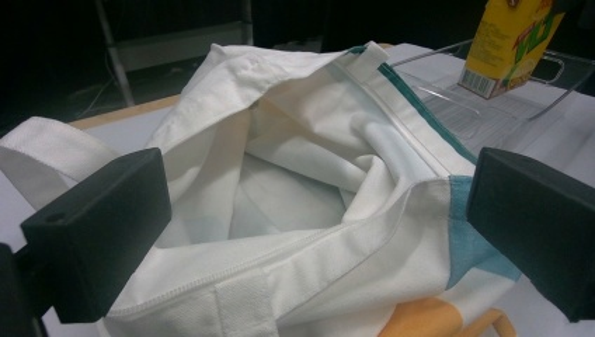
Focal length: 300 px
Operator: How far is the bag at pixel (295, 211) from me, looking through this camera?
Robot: 27.3 centimetres.
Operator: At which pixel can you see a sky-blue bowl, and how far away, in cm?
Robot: This photo doesn't show any sky-blue bowl.
